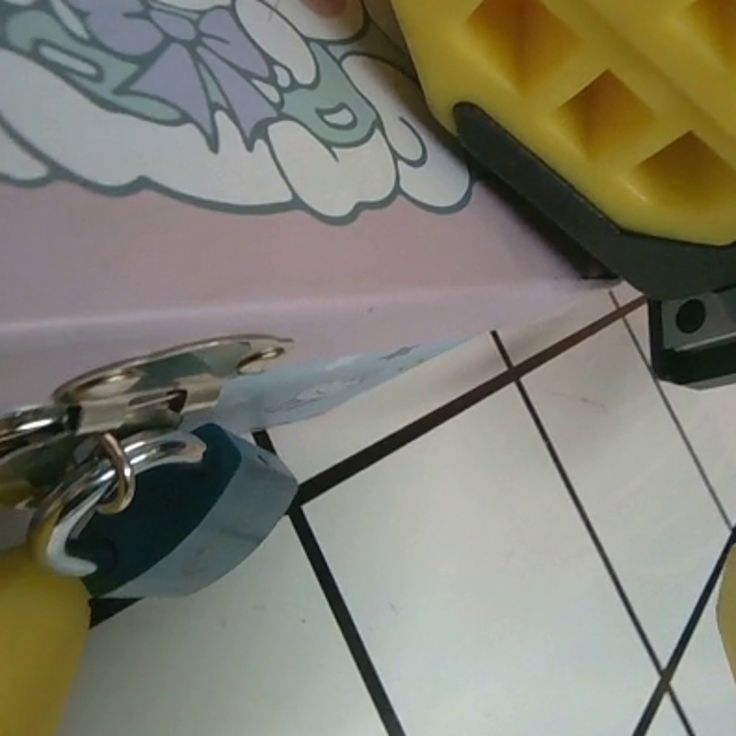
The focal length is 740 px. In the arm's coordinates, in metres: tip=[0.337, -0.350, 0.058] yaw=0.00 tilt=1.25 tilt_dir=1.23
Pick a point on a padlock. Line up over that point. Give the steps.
Padlock: pixel (183, 512)
Where the gripper would land: (196, 641)
Error right in the image ≈ -0.026 m
Error up in the image ≈ 0.005 m
Image right, in the arm's axes = (cos(yaw), sin(yaw)) = (cos(0.00), sin(0.00)) = (1.000, 0.000)
Image up, in the arm's axes = (-sin(yaw), cos(yaw)) = (0.000, 1.000)
Move = error right × image right + error up × image up = -0.026 × (1.000, 0.000) + 0.005 × (0.000, 1.000) = (-0.026, 0.005) m
Goal = tip + move = (0.337, -0.350) + (-0.026, 0.005) = (0.311, -0.345) m
Distance to move = √((-0.026)² + 0.005²) = 0.026 m
Lined up before moving (within 0.02 m)? 0.026 ≥ 0.02, so no
